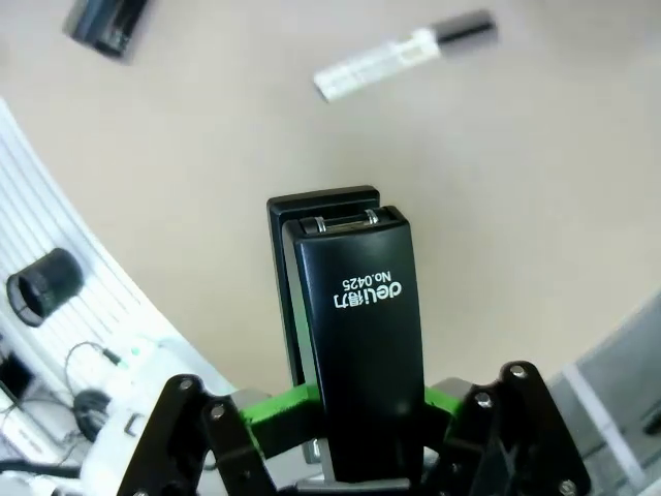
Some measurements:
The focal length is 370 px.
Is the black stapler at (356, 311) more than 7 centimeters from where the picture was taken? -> yes
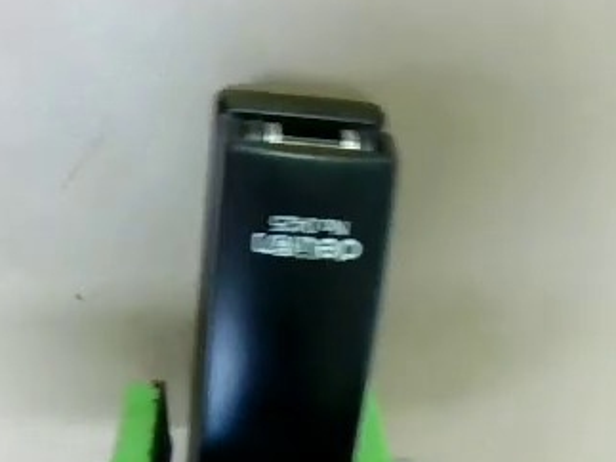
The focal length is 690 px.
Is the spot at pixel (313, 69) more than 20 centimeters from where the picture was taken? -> no
